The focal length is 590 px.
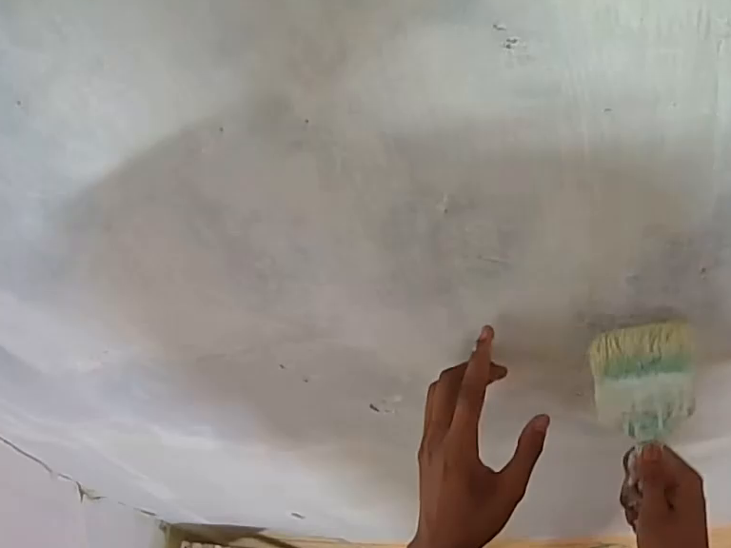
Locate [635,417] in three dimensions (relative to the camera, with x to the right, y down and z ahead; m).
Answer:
(0.186, 0.100, 0.368)

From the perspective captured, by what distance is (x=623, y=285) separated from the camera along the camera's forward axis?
355 millimetres

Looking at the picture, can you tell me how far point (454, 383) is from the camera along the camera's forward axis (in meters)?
0.409

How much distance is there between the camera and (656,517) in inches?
14.06

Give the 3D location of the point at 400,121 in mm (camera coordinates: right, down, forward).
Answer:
(14, -73, 278)

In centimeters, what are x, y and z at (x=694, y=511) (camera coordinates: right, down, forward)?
(23.9, 17.9, 36.0)

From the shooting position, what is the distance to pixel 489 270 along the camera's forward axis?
14.56 inches

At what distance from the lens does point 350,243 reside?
36.2cm

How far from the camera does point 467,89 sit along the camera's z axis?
0.836 feet

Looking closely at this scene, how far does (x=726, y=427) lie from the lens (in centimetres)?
51.0

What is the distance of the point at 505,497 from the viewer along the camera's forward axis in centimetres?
39.4

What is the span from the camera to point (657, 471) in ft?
1.192
